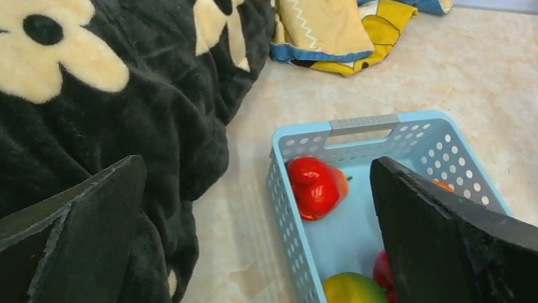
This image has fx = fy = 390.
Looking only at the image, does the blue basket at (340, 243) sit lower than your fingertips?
Yes.
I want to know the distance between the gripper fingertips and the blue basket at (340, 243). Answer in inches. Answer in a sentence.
Distance from the claw tips to the blue basket at (340, 243) is estimated at 11.5 in.
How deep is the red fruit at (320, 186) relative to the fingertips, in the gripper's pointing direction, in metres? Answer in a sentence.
The remaining forward travel before the fingers are even with the red fruit at (320, 186) is 0.112 m.
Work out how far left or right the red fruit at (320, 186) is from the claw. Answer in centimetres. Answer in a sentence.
Measured sideways from the fingers, the position of the red fruit at (320, 186) is 6.1 cm right.
